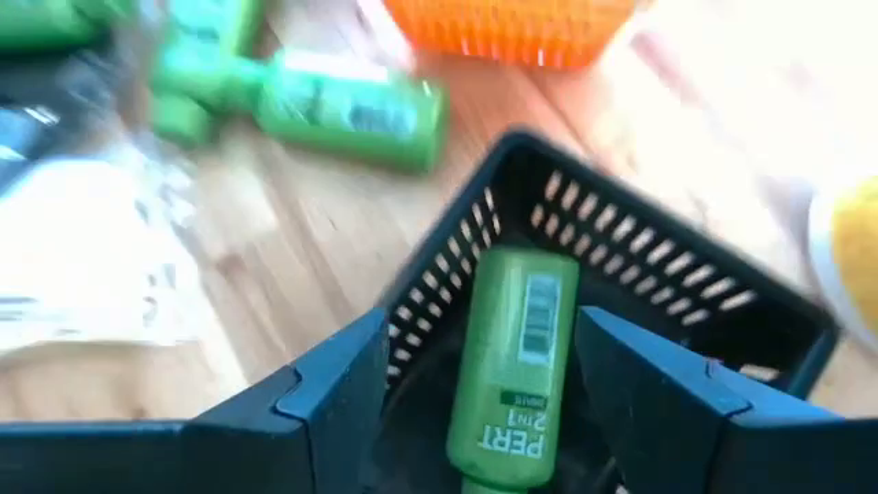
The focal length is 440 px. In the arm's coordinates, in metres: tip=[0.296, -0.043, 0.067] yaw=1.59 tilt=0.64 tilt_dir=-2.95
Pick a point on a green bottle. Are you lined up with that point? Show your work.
Green bottle: pixel (511, 371)
Spot straight below the gripper: (495, 332)
Offset right in the image ≈ 0.004 m
Offset up in the image ≈ -0.013 m
Image right, in the arm's axes = (cos(yaw), sin(yaw)) = (cos(1.59), sin(1.59)) = (-0.019, 1.000)
Image up, in the arm's axes = (-sin(yaw), cos(yaw)) = (-1.000, -0.019)
Move = offset right × image right + offset up × image up = 0.004 × (-0.019, 1.000) + (-0.013) × (-1.000, -0.019) = (0.013, 0.004) m
New position = tip + move = (0.296, -0.043) + (0.013, 0.004) = (0.309, -0.039) m
Distance to move = √(0.013² + 0.004²) = 0.014 m
Lined up (within 0.02 m)? 0.014 < 0.02, so yes
